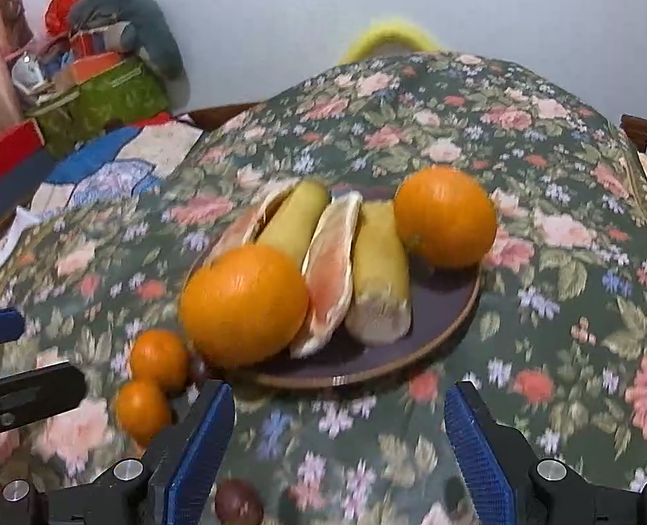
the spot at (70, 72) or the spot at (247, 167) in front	The spot at (247, 167).
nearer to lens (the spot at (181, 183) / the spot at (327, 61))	The spot at (181, 183).
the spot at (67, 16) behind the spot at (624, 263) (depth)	1083 millimetres.
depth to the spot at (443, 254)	224 millimetres.
